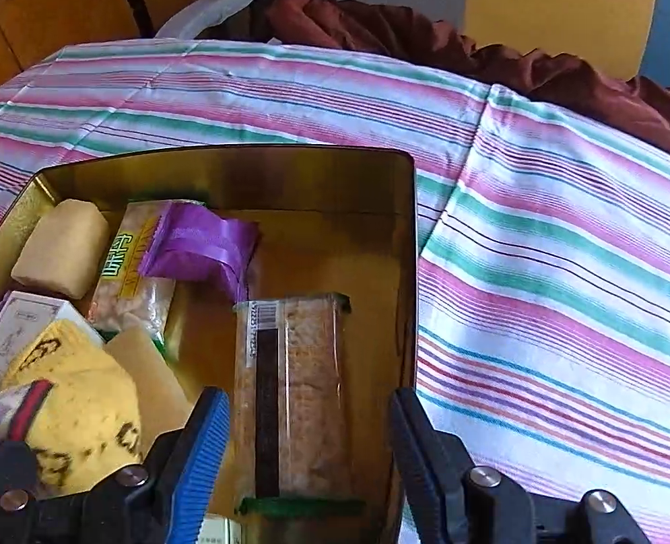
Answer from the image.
> What is the distance between the camera and the spot at pixel <460, 311> in inches? Round it.
About 9 inches
> Not the pixel distance, the real one: how far is the spot at pixel <460, 23> from the spot at pixel <143, 489> in inches? Round it.
About 36 inches
> Depth to the spot at pixel <132, 349>, please. In inches, please. Round it.
About 7 inches
